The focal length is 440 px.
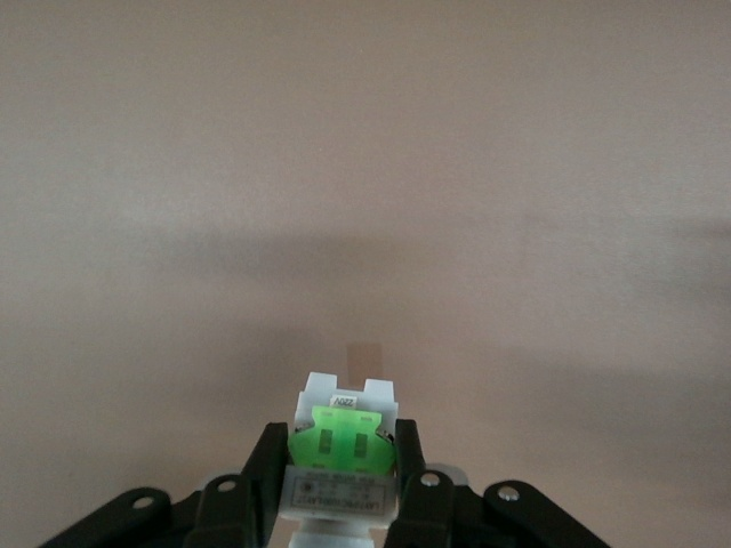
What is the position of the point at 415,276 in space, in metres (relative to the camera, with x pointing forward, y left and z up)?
(0.283, -0.029, 0.001)

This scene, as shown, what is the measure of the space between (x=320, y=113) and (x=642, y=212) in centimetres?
20.6

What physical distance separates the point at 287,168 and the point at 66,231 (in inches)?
6.78

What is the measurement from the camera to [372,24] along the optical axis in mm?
274

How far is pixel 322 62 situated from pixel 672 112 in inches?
8.29

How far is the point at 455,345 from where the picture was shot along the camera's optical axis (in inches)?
11.15

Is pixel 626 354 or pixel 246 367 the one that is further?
pixel 246 367

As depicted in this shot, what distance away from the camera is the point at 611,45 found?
25.5 centimetres

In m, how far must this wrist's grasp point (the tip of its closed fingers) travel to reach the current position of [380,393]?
0.024

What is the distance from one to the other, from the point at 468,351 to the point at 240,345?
154 mm

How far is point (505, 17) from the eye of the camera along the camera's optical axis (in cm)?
26.3

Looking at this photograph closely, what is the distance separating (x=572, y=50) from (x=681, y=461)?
256mm

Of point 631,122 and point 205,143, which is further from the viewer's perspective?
point 205,143

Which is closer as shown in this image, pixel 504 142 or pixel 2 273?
pixel 504 142

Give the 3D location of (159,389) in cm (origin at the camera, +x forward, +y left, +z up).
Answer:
(31.8, 15.1, -8.0)

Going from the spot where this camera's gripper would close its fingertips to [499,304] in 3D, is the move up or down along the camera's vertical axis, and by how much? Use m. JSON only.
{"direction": "up", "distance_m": 0.046}

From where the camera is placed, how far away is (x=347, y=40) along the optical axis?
0.911 ft

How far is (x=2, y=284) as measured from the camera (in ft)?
1.083

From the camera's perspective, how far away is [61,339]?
1.072ft

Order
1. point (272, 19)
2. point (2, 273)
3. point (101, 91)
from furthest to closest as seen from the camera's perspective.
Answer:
point (2, 273) → point (101, 91) → point (272, 19)

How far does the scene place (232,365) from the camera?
0.307m

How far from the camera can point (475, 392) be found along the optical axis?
284 millimetres

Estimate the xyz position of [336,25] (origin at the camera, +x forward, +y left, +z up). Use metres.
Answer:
(0.278, 0.021, 0.160)

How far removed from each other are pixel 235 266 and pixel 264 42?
5.81 inches

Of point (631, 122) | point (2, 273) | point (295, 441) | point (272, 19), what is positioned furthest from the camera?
point (2, 273)

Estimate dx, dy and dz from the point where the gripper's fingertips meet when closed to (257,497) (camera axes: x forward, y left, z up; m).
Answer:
(-0.044, 0.020, 0.002)

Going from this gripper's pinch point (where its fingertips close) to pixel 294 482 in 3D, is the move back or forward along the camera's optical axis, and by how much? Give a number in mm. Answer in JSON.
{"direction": "back", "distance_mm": 22}
